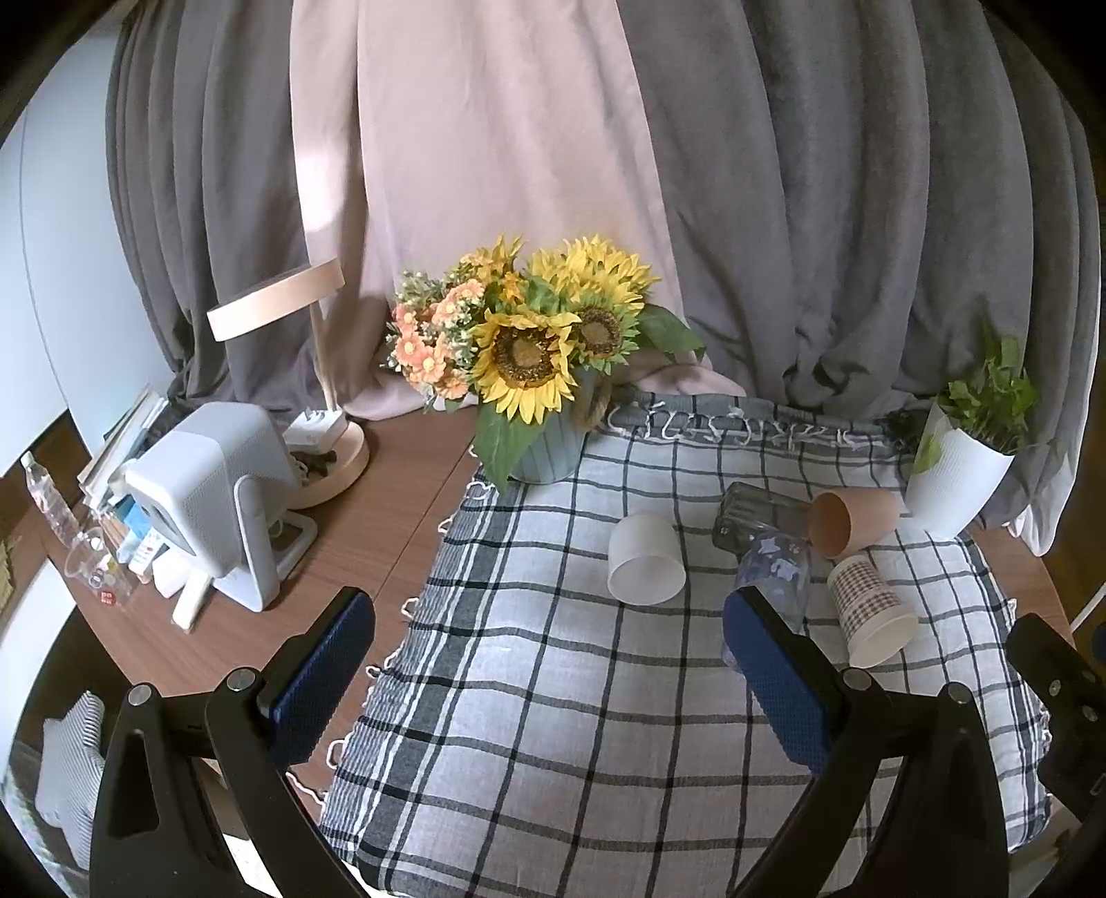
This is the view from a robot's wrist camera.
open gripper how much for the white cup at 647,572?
6.2 centimeters.
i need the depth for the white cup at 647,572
34.4 centimeters.
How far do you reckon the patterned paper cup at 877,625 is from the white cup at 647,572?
21.1 centimeters.
